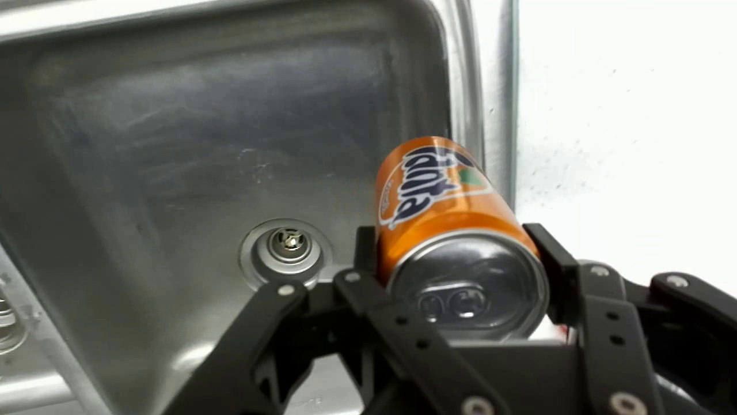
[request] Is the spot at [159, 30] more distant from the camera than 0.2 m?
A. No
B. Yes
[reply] B. Yes
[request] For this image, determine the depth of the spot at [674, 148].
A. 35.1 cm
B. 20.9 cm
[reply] A. 35.1 cm
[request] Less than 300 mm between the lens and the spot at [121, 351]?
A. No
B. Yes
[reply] A. No
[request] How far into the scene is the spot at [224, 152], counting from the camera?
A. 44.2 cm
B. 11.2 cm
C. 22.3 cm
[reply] A. 44.2 cm
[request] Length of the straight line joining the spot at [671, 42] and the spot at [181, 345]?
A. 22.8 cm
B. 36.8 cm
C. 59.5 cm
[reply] C. 59.5 cm
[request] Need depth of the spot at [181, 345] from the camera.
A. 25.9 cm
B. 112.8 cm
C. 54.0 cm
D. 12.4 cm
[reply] C. 54.0 cm
